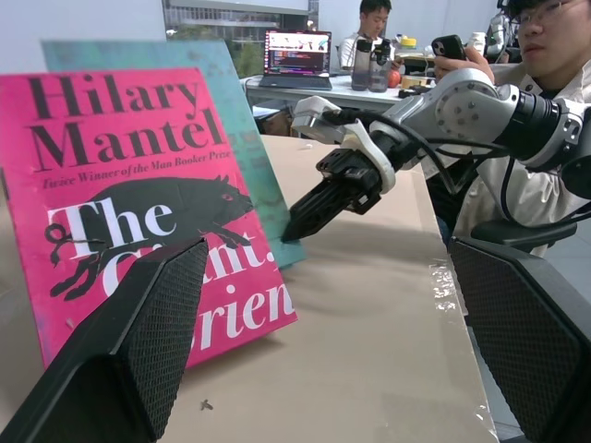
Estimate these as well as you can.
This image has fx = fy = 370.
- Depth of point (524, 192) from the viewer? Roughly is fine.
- 75 cm, roughly.
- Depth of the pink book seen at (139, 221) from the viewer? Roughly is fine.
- 24 cm, roughly.
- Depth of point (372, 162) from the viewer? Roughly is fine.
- 32 cm, roughly.
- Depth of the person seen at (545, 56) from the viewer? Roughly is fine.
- 81 cm, roughly.
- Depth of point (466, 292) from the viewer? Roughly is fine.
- 9 cm, roughly.
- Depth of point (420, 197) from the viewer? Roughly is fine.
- 52 cm, roughly.
